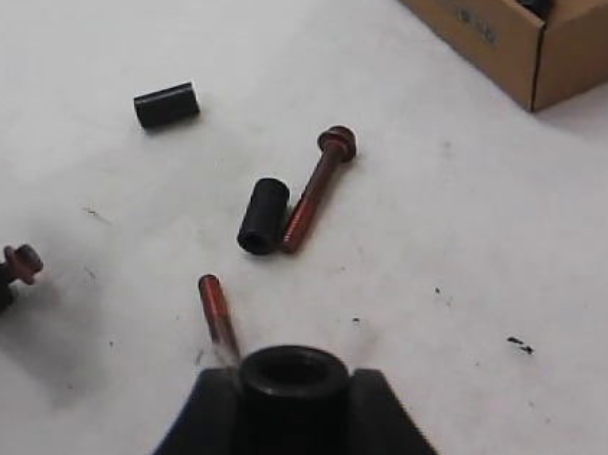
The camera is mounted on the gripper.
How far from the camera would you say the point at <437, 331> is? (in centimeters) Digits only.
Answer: 28.4
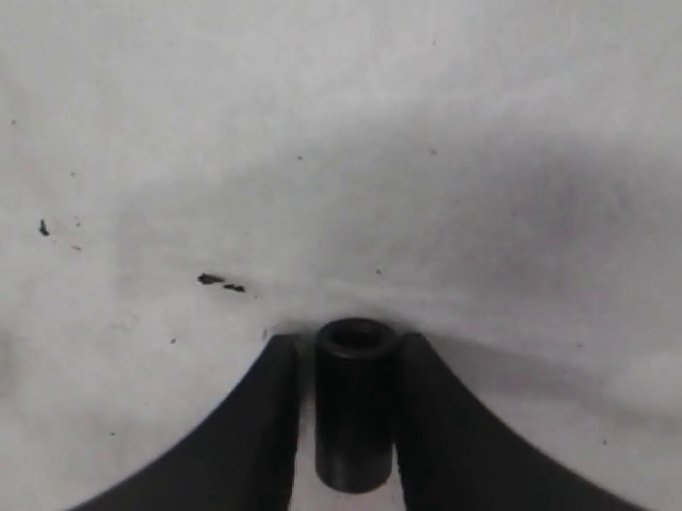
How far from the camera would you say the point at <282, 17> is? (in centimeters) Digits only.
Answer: 10.4
